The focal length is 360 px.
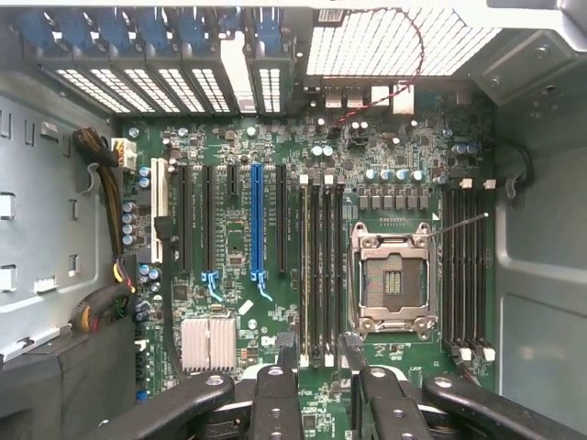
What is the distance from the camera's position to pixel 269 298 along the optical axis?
295 mm

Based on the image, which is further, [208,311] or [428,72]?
[208,311]

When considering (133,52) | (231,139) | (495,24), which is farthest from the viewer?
(231,139)

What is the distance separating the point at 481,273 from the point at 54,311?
0.327 m

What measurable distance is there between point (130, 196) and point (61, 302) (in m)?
0.106

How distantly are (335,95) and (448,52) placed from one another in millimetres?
90

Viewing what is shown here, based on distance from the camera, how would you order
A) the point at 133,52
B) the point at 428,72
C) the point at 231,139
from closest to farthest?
the point at 133,52
the point at 428,72
the point at 231,139

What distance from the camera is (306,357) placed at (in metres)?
0.304

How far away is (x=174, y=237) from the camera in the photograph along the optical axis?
11.92 inches

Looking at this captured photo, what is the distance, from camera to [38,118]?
21.4 centimetres

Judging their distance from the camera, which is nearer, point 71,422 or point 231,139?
point 71,422

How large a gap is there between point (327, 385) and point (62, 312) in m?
0.214

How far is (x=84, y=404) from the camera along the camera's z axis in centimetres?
21.4

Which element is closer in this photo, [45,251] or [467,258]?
[45,251]

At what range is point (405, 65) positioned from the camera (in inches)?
10.23

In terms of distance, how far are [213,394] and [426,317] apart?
0.862 feet

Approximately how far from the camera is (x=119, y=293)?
25.0cm

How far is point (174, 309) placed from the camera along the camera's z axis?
30.9 cm

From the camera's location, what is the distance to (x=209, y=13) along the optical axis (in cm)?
19.0

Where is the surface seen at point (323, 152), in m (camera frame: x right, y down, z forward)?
(0.026, -0.061, 0.308)

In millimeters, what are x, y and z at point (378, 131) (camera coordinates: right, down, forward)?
(75, -81, 314)

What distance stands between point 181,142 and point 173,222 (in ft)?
0.226

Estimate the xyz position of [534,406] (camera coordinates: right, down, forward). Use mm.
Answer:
(184, 139, 272)
